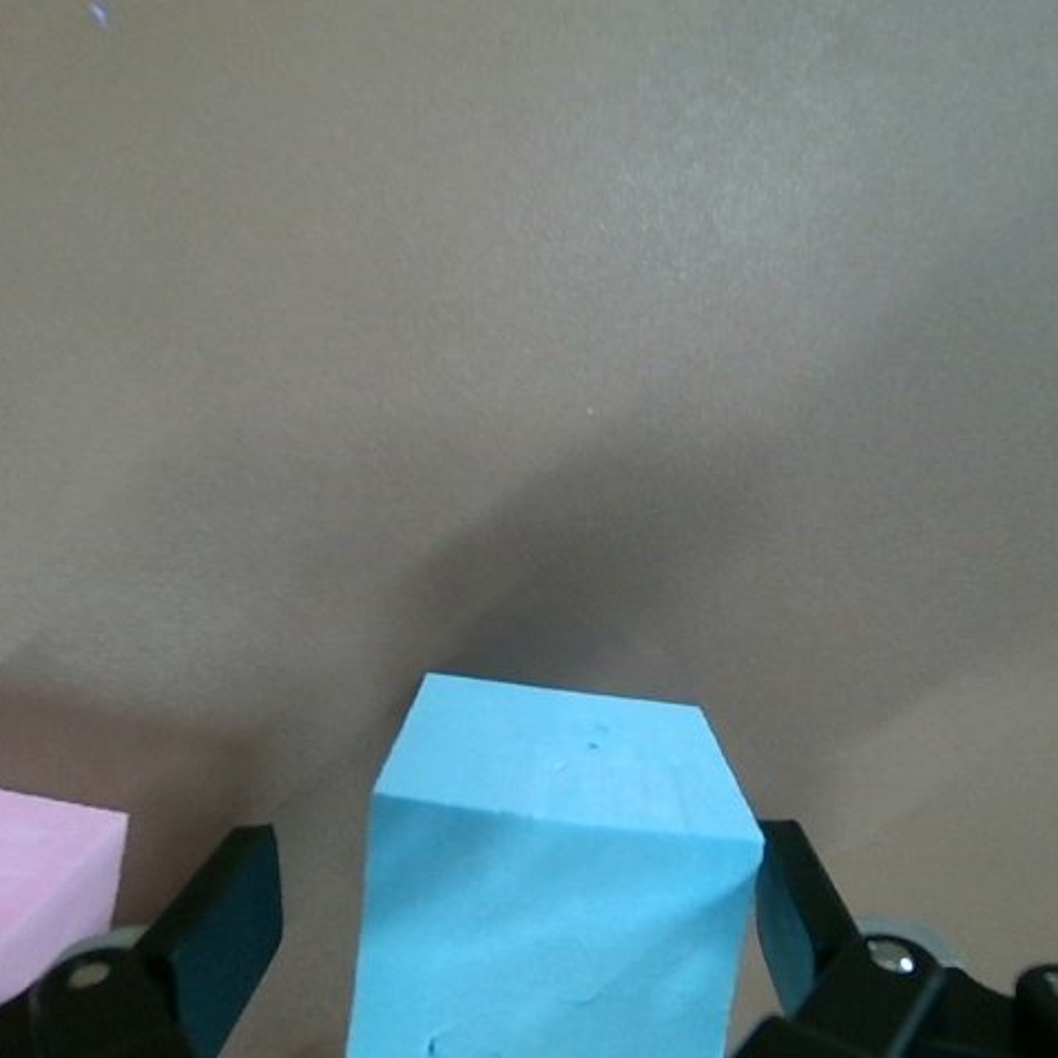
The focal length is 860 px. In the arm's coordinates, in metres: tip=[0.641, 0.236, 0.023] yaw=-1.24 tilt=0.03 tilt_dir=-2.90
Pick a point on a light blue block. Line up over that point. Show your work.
Light blue block: pixel (565, 842)
Spot straight below the gripper: (517, 842)
Gap right in the image ≈ 0.010 m
Gap up in the image ≈ 0.016 m
Image right, in the arm's axes = (cos(yaw), sin(yaw)) = (cos(-1.24), sin(-1.24)) = (0.325, -0.946)
Image up, in the arm's axes = (-sin(yaw), cos(yaw)) = (0.946, 0.325)
Move = gap right · image right + gap up · image up = 0.010 · (0.325, -0.946) + 0.016 · (0.946, 0.325) = (0.018, -0.004) m
Target = tip + move = (0.641, 0.236) + (0.018, -0.004) = (0.659, 0.232) m
Distance to move = √(0.018² + (-0.004)²) = 0.018 m
Lined up to begin with (within 0.02 m)? 0.018 < 0.02, so yes
